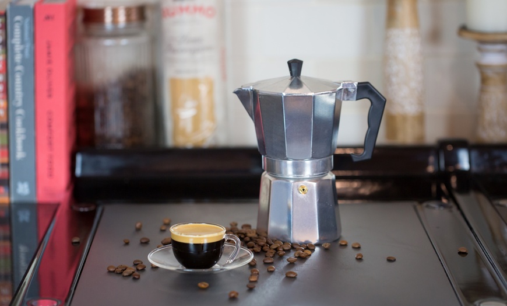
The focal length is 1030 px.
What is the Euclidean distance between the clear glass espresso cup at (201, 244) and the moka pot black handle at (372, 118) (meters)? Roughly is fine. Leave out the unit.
0.3
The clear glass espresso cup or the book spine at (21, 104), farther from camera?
book spine
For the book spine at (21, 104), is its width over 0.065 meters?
no
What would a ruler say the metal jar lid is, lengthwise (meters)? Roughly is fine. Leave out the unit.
0.1
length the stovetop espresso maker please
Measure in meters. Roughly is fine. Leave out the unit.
0.2
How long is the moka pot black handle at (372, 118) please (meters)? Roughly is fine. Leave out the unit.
0.1
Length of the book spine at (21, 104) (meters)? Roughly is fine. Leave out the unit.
0.3
